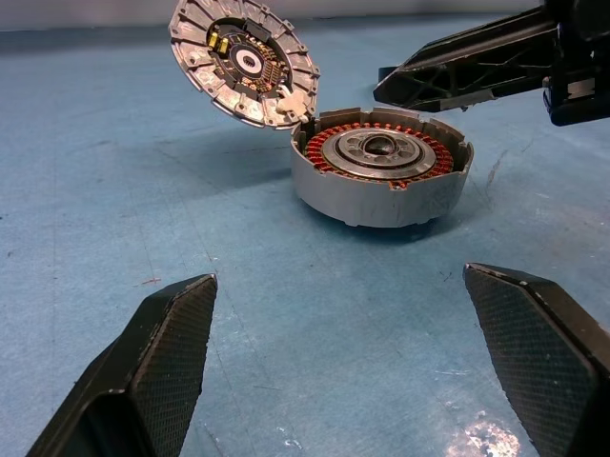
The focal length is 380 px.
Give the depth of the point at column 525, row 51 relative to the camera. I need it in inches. 5.4 inches
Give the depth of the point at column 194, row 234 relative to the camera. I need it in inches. 7.3 inches
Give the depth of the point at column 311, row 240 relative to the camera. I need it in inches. 7.3 inches
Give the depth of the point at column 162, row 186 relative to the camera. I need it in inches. 8.5 inches
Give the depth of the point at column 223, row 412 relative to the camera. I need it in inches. 4.7 inches
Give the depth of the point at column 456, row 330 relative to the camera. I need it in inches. 5.9 inches
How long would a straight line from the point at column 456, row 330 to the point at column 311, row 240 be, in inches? 3.0 inches
